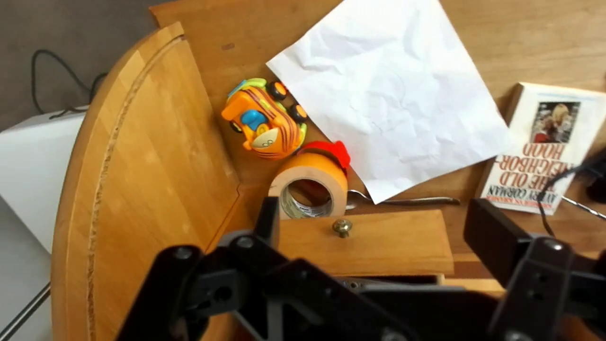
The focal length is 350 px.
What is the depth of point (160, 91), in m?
0.43
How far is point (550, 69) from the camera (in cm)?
41.9
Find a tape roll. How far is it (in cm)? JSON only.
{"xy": [312, 172], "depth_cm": 49.7}
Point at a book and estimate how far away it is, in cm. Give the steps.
Pixel: (539, 147)
Edge pixels: (520, 211), (566, 87)
Size in the image = √((566 - 520)² + (211 - 87)²) = 132 px
True size ≈ 18.1 cm
Depth = focal length × true size / size in the image = 350 × 18.1 / 132 = 48.0 cm
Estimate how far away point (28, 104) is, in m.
1.55
